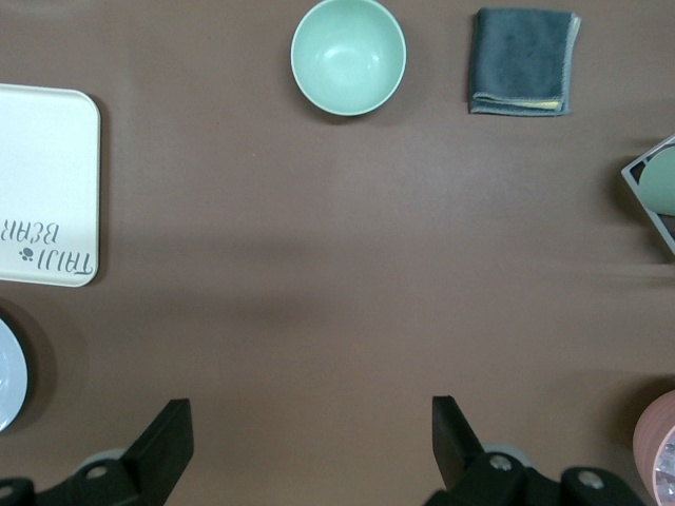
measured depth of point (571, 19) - 49.4 cm.
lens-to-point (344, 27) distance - 49.8 cm.
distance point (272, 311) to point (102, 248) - 25.5 cm.
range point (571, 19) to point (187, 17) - 48.2 cm.
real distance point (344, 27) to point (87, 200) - 41.3 cm.
